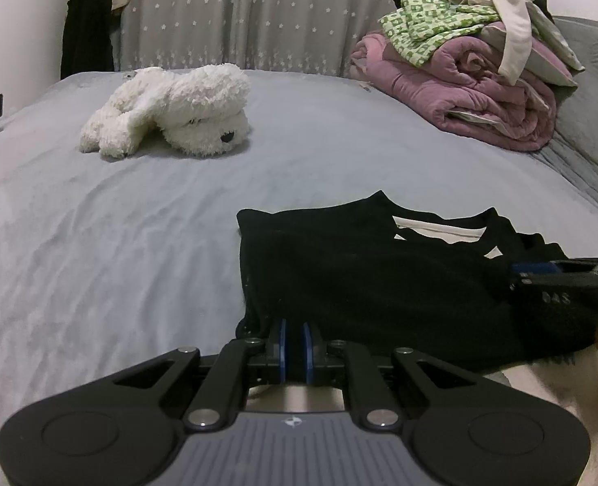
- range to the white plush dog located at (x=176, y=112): 330 millimeters
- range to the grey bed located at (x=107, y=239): 218 millimeters
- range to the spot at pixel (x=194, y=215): 261 millimeters
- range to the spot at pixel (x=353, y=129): 547 millimeters
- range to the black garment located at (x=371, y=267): 211 millimeters
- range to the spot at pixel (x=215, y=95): 333 millimeters
